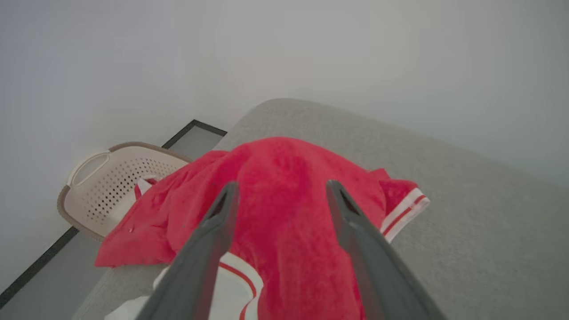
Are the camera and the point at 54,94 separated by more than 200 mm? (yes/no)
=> Yes
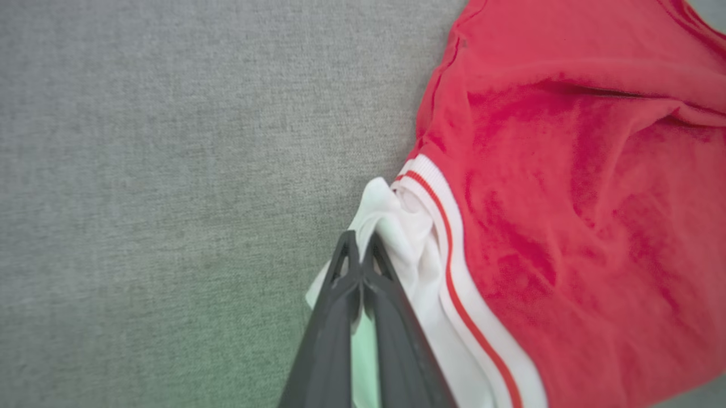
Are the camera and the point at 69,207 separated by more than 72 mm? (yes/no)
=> Yes
